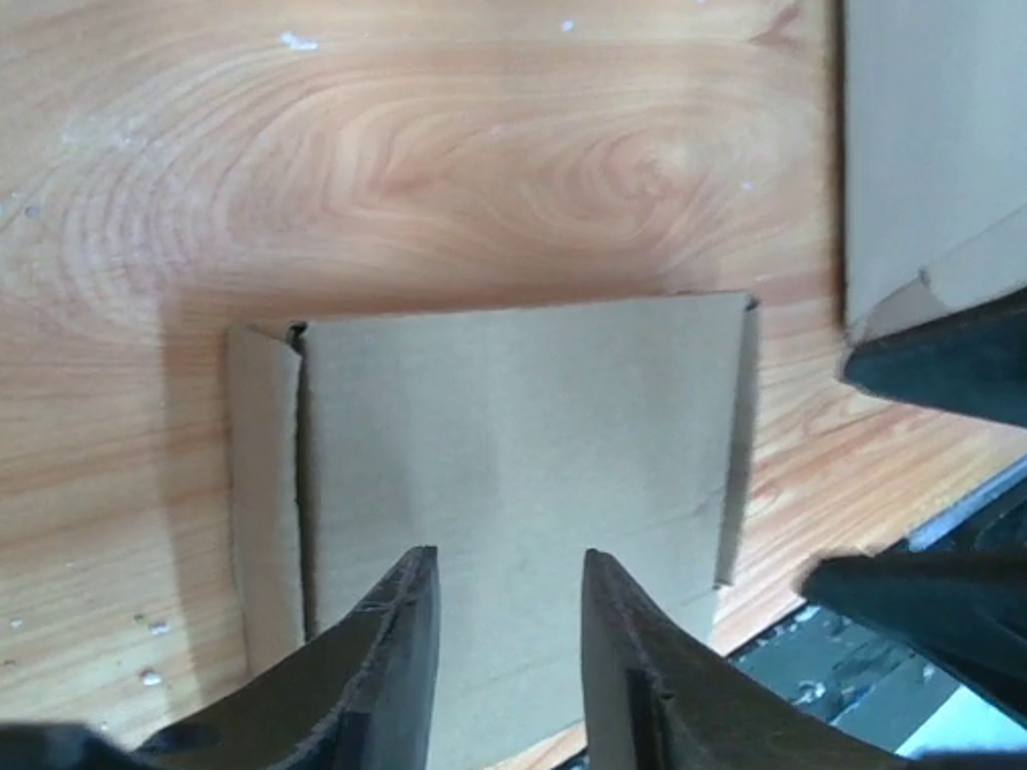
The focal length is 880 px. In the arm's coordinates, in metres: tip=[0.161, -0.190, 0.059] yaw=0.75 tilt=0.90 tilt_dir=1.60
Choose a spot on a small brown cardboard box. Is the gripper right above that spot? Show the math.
Small brown cardboard box: pixel (515, 437)
Spot straight below the gripper: (418, 522)
Offset right in the picture ≈ 0.024 m
Offset up in the picture ≈ 0.014 m
Picture right, in the arm's axes = (cos(yaw), sin(yaw)) = (cos(0.75), sin(0.75)) = (0.732, 0.682)
Picture up, in the arm's axes = (-sin(yaw), cos(yaw)) = (-0.682, 0.732)
Move = offset right × picture right + offset up × picture up = 0.024 × (0.732, 0.682) + 0.014 × (-0.682, 0.732) = (0.008, 0.027) m
Target = tip + move = (0.161, -0.190) + (0.008, 0.027) = (0.169, -0.163) m
Distance to move = √(0.008² + 0.027²) = 0.028 m
Lined up (within 0.02 m)? 0.028 ≥ 0.02, so no
